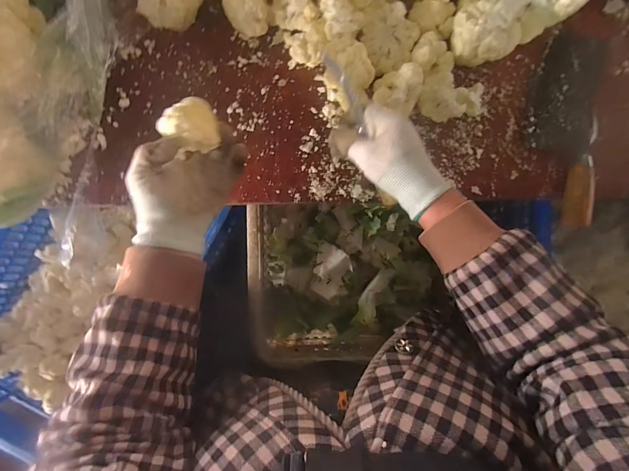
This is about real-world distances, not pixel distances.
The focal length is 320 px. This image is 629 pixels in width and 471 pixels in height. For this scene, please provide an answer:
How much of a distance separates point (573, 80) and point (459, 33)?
0.612ft

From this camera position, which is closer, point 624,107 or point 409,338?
point 409,338

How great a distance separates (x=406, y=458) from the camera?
0.210 metres

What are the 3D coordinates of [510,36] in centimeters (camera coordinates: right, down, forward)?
(24.2, -24.6, 39.2)

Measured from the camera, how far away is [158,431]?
0.842ft

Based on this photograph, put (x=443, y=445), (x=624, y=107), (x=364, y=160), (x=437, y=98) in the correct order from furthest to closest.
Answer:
(x=624, y=107)
(x=437, y=98)
(x=364, y=160)
(x=443, y=445)

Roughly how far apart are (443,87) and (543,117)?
0.157 metres

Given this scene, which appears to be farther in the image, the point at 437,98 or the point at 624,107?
the point at 624,107

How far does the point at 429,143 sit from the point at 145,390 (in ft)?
1.444

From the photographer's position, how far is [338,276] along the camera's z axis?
0.536 m

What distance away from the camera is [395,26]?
0.412 meters

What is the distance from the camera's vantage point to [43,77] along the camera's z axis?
384 mm

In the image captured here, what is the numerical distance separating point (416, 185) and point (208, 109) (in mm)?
235

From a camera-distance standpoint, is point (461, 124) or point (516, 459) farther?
point (461, 124)

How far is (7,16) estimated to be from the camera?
351 mm

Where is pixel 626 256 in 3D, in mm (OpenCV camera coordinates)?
(571, 38, 582)

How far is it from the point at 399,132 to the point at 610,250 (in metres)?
0.544

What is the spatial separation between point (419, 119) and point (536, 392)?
13.69 inches

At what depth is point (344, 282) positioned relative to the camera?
567 millimetres

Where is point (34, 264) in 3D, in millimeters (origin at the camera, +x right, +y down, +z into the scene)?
(-549, 56, 622)

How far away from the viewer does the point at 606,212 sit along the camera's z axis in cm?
69.5

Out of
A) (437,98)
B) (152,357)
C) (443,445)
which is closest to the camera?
(443,445)

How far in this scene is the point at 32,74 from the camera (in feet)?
1.231
